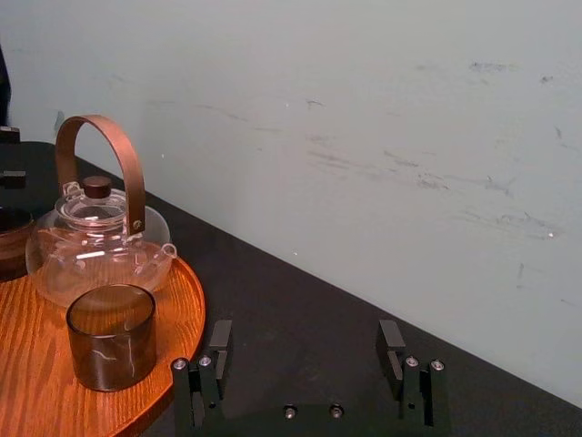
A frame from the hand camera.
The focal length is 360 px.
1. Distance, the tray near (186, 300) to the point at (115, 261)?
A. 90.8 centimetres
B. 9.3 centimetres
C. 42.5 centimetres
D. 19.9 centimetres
B. 9.3 centimetres
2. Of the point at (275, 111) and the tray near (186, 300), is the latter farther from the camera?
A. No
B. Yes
A. No
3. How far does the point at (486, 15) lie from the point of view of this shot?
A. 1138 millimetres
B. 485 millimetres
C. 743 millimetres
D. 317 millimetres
D. 317 millimetres
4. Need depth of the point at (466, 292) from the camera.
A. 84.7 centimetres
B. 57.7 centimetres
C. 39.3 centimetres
C. 39.3 centimetres
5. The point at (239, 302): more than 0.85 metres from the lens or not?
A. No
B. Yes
A. No
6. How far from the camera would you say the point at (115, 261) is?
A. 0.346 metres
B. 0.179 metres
A. 0.346 metres
